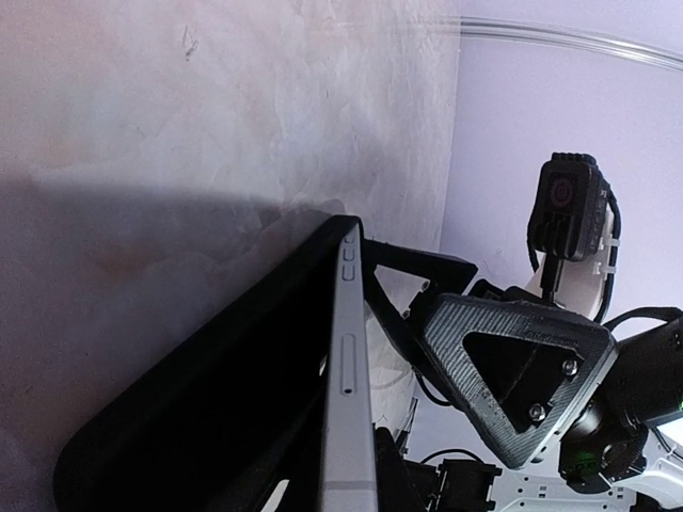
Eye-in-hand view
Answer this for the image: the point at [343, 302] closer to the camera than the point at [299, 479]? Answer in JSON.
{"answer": false}

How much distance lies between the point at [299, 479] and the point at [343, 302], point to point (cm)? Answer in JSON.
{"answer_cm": 5.0}

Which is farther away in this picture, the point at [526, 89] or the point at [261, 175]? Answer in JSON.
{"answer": "point at [526, 89]"}

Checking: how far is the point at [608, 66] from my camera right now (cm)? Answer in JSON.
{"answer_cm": 55.0}

